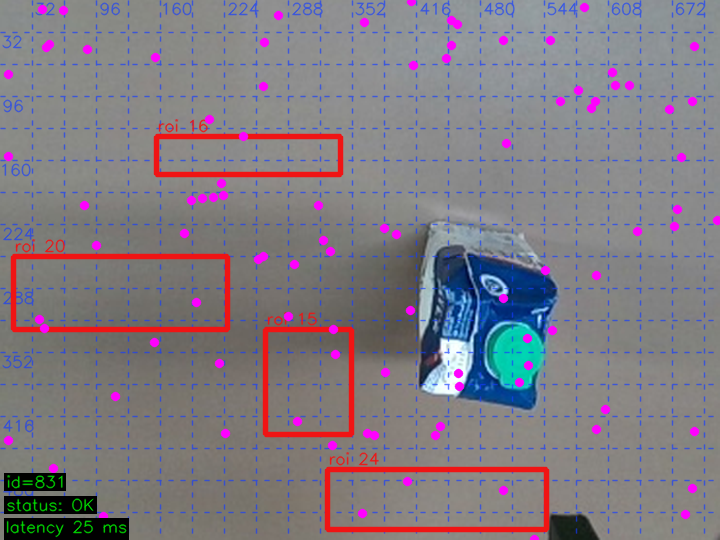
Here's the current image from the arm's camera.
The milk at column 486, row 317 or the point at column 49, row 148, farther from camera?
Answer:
The point at column 49, row 148.
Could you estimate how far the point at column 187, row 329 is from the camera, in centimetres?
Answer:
62.7 cm.
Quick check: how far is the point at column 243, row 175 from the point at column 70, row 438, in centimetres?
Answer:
27.6 cm.
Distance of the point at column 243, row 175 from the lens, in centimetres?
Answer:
59.8 cm.
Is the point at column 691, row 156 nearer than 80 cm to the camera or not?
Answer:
Yes.
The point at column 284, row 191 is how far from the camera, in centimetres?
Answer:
59.9 cm.
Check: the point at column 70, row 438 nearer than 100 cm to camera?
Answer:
Yes.
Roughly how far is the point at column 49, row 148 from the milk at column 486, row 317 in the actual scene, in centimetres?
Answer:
38.8 cm.
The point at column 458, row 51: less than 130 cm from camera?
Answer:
Yes.
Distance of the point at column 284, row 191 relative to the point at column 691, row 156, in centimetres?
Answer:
32.1 cm.
